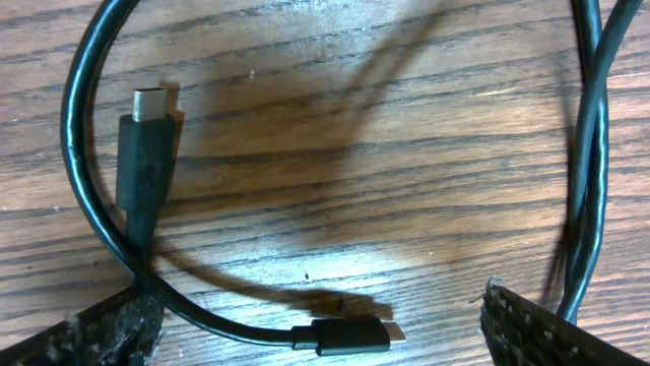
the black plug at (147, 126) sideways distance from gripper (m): left: 0.04
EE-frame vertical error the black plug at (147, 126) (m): up: 0.05
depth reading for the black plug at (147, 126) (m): 0.08
